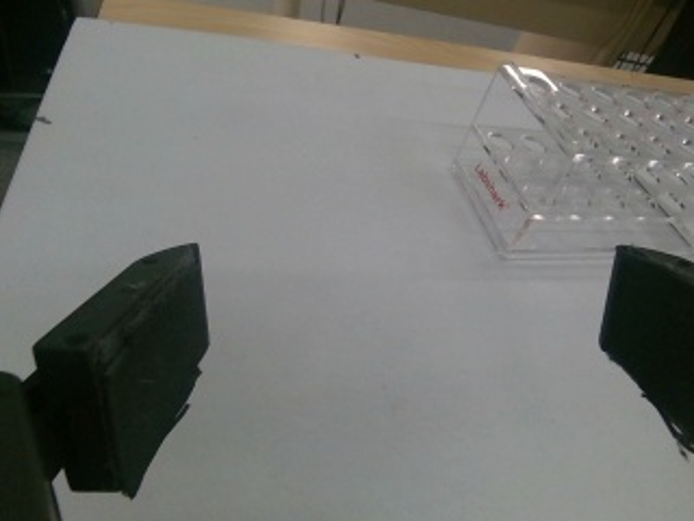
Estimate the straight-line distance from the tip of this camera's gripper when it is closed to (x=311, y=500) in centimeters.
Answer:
9.3

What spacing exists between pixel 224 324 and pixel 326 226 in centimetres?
7.8

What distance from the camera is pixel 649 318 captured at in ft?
0.275

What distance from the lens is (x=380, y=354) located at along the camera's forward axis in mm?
200

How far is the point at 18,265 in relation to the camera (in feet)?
0.622

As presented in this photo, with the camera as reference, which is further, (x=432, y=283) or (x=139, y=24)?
(x=139, y=24)

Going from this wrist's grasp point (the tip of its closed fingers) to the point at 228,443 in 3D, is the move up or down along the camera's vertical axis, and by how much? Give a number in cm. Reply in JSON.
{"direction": "down", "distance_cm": 6.1}

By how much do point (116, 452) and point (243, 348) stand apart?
123mm

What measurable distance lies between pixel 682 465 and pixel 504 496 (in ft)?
0.290

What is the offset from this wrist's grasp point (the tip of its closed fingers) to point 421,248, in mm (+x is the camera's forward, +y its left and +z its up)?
(139, -28, 8)

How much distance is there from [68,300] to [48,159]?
89 mm

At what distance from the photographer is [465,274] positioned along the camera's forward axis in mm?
244

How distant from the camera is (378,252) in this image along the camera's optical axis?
24.0cm

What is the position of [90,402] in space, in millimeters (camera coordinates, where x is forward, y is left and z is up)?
(62, 34, -19)

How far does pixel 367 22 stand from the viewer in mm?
2300

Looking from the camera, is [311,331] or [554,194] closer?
[311,331]

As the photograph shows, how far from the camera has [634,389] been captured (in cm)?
21.8

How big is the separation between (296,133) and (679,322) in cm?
25.0

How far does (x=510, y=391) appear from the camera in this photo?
20.2 cm

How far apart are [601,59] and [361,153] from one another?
72.01 inches

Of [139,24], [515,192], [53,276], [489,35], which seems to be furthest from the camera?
[489,35]

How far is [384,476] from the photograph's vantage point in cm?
16.6

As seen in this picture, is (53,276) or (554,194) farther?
(554,194)

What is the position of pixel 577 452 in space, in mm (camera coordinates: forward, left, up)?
(190, -95, -79)

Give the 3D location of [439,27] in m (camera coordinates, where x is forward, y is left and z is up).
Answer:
(2.323, -0.459, 1.159)

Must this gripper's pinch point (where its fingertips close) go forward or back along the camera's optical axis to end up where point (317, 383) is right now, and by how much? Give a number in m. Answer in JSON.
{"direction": "forward", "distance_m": 0.073}

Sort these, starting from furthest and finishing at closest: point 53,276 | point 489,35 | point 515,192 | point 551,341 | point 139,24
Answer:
point 489,35
point 139,24
point 515,192
point 551,341
point 53,276
